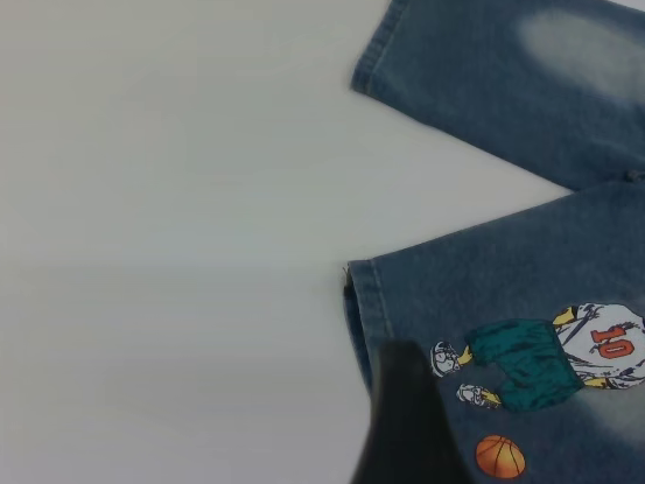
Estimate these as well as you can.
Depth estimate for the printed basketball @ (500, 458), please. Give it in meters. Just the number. 0.435
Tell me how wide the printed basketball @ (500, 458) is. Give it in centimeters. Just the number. 2.8
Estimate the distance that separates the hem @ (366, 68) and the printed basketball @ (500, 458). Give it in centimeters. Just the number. 34.8
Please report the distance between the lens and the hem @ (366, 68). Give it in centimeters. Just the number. 63.1
